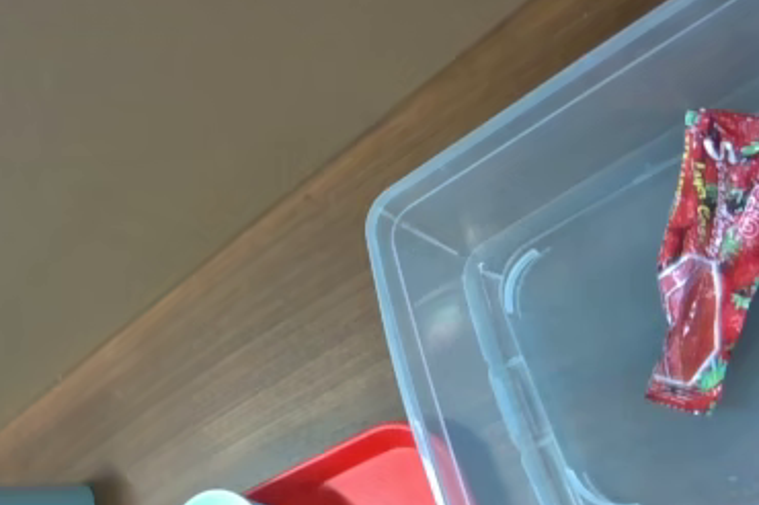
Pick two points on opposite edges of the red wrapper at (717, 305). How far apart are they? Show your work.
Real size ≈ 13.4 cm
Edge pixels: (696, 410), (757, 117)
Size in the image = √((757 − 696)² + (410 − 117)²) = 299 px
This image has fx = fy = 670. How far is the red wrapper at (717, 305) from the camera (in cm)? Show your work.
Depth = focal length × real size / size in the image = 670 × 13.4 / 299 = 30.0 cm
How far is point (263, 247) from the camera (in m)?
0.536
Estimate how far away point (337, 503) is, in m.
0.427
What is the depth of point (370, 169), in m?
0.480
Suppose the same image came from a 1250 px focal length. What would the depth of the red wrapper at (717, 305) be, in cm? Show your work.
Depth = focal length × real size / size in the image = 1250 × 13.4 / 299 = 56.0 cm
